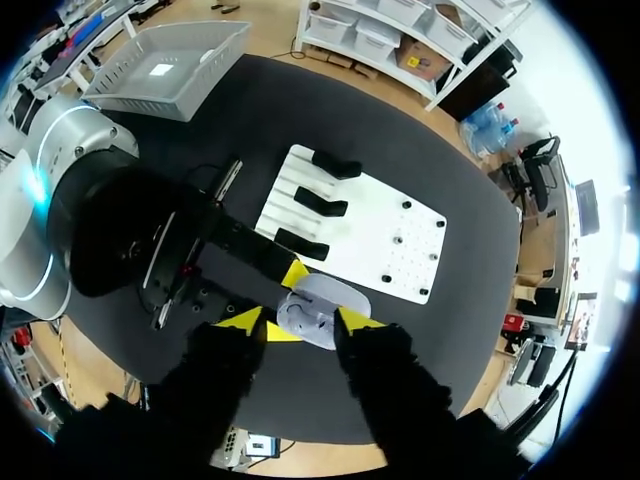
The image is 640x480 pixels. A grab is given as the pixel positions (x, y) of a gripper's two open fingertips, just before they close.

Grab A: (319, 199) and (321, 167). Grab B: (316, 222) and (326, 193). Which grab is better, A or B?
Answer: B

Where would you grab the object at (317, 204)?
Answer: [[311, 219], [322, 192]]

